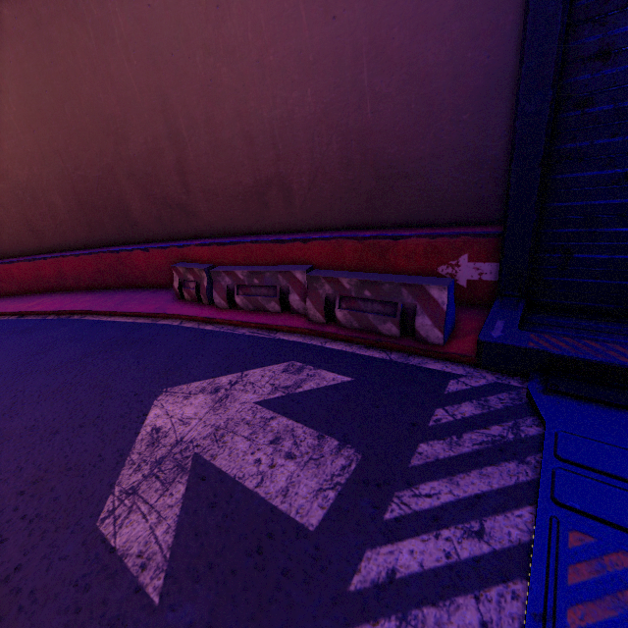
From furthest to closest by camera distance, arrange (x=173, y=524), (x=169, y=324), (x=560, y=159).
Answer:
(x=169, y=324), (x=560, y=159), (x=173, y=524)

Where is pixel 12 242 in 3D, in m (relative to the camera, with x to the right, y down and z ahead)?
(-11.03, -2.60, 11.48)

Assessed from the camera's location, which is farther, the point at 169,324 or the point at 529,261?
the point at 169,324

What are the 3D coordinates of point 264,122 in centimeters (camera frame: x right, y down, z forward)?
(-105, -408, 668)

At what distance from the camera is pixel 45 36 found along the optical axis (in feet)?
26.0

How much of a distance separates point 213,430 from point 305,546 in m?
1.86

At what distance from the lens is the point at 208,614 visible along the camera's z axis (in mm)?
2236

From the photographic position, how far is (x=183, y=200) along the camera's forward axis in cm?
859

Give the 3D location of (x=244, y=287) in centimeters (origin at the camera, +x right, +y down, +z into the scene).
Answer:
(-150, -56, 682)

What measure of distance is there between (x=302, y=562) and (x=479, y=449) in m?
1.93

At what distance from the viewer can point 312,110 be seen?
6.13 meters

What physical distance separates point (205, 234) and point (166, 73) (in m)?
3.68

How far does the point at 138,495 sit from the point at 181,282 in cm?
586

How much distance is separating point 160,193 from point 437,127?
7.28 m

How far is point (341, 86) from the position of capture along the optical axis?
5.71m

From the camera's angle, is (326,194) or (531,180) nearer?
(531,180)

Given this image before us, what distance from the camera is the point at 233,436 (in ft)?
12.4

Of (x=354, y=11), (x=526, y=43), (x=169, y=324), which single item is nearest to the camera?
(x=526, y=43)

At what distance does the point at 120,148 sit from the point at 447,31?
832cm

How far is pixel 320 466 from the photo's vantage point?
3.20 m

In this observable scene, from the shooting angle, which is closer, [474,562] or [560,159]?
[474,562]

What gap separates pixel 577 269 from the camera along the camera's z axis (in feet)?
14.7

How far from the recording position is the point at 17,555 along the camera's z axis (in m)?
2.84
